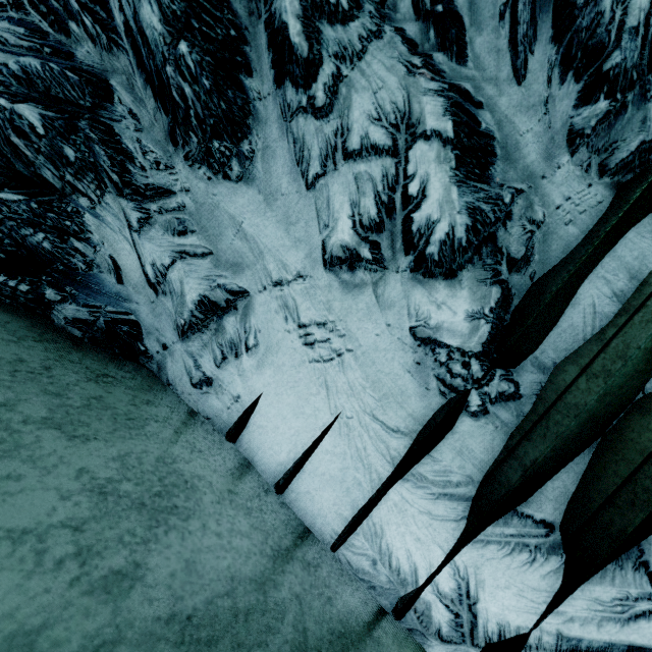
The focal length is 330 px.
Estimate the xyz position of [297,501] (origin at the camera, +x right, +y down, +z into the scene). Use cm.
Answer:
(-8, 50, 92)

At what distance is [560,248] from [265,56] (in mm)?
858

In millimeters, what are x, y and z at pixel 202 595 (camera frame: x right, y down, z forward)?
(-217, 473, 572)

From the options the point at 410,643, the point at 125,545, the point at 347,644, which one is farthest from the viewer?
the point at 410,643

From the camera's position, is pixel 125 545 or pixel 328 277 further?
pixel 328 277

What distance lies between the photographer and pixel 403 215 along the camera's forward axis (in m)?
0.77

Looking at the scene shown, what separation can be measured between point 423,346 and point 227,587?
664mm

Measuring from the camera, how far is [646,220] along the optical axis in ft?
2.60

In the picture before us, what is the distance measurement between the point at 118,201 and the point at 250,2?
0.58 meters

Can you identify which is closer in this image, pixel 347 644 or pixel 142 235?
pixel 347 644

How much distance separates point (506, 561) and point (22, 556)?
943 mm

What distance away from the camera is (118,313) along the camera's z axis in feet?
3.14

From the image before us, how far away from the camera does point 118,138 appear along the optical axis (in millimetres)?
834

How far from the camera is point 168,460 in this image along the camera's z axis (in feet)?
2.56

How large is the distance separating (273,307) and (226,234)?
0.24 metres

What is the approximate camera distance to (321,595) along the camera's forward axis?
0.74 metres

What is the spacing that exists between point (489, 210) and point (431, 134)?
0.70ft

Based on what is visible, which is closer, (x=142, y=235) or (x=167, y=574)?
(x=167, y=574)

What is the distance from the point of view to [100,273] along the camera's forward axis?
3.07 ft

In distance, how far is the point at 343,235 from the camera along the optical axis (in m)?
0.82

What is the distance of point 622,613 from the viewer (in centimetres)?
71

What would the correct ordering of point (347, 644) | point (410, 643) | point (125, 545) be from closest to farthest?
point (125, 545), point (347, 644), point (410, 643)

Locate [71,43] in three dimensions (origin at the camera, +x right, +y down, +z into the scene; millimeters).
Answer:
(-628, -699, 806)
